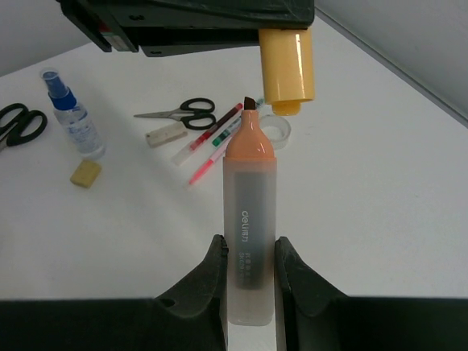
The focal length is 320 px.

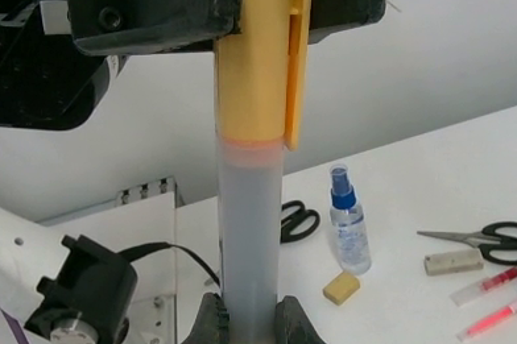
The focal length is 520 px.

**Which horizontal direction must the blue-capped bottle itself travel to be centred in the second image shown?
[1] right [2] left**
2

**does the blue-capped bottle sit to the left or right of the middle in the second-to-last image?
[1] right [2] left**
2

